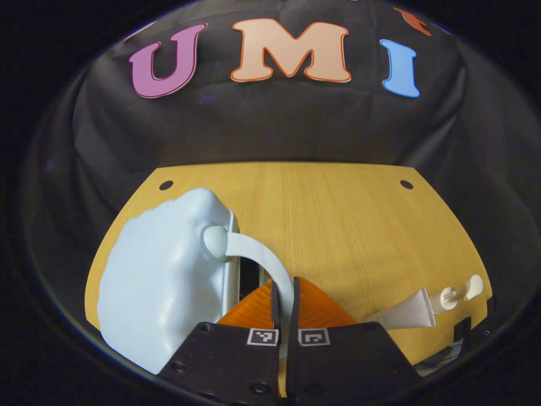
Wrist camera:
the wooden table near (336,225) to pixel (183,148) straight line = 22.6 in
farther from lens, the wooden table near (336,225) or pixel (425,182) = pixel (425,182)
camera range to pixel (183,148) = 22.4 in
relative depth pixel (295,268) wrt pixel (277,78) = -2.8 in
